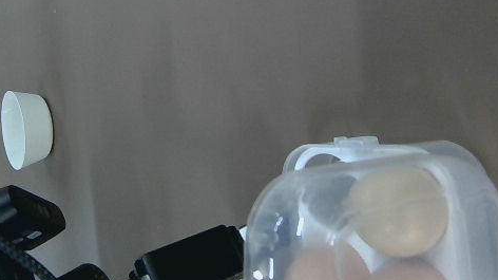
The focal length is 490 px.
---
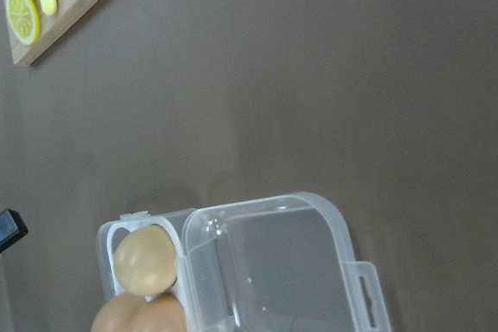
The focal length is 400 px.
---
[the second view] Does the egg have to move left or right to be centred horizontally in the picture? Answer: Right.
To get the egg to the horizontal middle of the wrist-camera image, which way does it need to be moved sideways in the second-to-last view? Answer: Left.
